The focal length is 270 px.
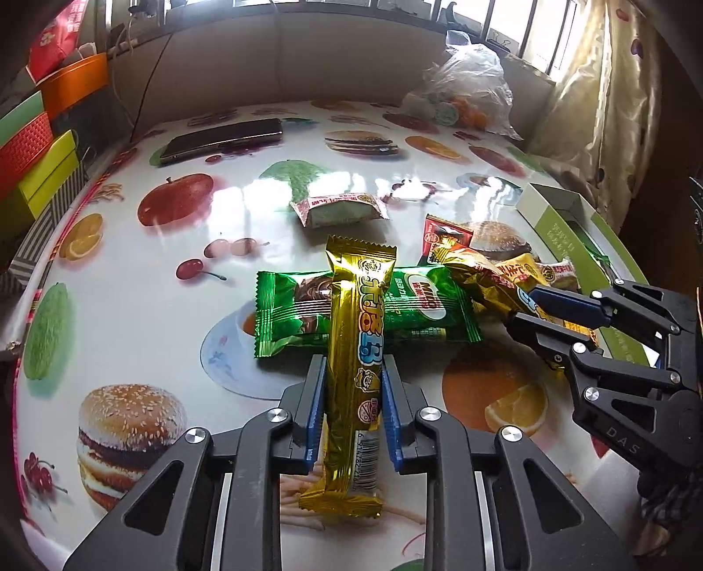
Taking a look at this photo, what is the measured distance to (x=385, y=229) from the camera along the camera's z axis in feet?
0.664

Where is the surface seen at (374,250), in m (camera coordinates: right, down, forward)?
(0.012, -0.023, 0.134)

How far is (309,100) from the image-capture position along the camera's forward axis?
1.346ft

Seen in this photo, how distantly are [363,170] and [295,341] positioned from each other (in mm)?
198

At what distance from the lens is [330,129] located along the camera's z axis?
0.316 metres

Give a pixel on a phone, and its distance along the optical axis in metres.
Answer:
(224,138), 0.270 metres

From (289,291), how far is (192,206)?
13.9 centimetres

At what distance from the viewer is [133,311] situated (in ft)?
0.448

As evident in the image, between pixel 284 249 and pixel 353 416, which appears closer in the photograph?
pixel 353 416

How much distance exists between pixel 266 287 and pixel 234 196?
11.5cm

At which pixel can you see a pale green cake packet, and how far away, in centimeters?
(338, 211), 18.8 centimeters

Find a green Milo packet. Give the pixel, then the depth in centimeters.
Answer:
(408,312), 14.1 centimeters

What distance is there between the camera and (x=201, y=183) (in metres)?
0.220

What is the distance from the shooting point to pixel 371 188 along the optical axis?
235 millimetres

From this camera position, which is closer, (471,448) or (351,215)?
(471,448)

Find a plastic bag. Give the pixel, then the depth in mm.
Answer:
(462, 96), 366 mm

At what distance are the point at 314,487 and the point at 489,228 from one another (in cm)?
24.4

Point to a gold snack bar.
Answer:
(356, 307)

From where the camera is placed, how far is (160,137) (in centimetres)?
29.7

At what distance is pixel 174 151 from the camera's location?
0.828 ft

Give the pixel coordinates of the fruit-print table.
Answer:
[131,286]

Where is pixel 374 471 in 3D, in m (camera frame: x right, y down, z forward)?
(0.010, 0.070, 0.091)

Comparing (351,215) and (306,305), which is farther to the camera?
(351,215)
